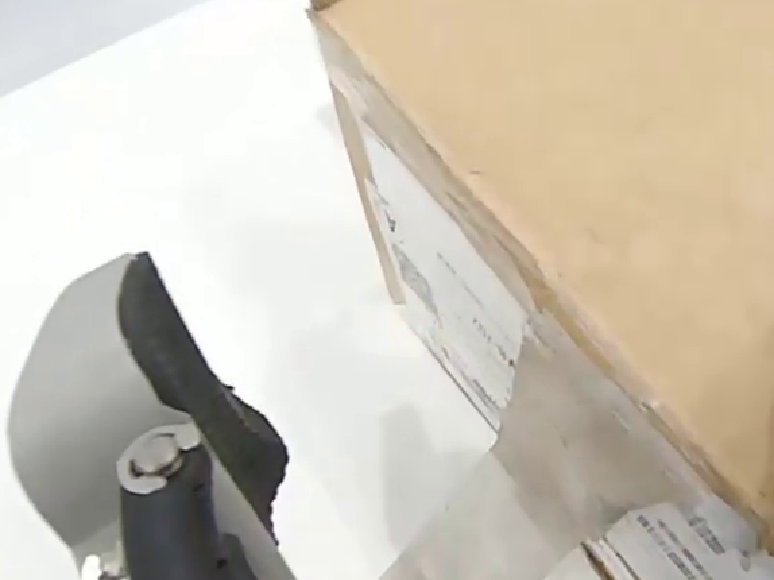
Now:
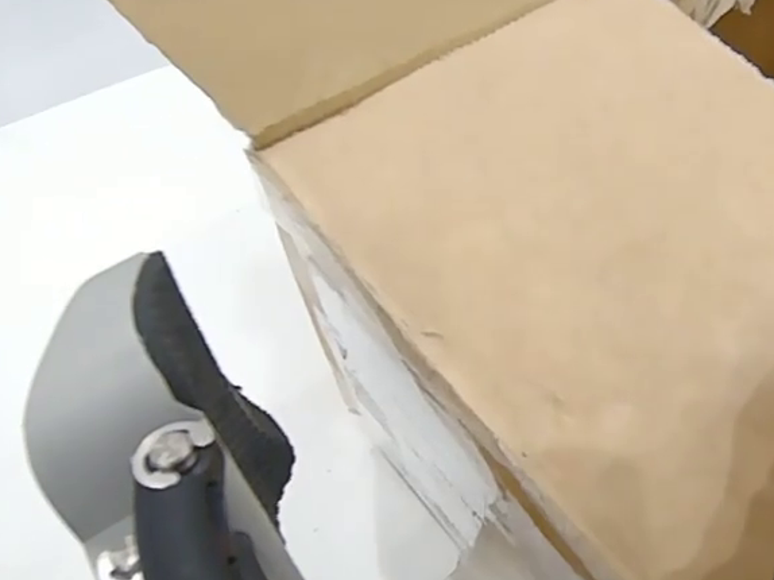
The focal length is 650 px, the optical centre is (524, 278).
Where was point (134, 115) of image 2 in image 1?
[35, 118]
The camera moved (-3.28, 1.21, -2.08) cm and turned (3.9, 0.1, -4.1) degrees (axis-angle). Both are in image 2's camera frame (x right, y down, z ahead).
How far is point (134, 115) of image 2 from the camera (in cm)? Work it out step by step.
Match in image 1: (35, 118)
Lens distortion: too large to triangulate
Estimated depth ~ 35.4 cm
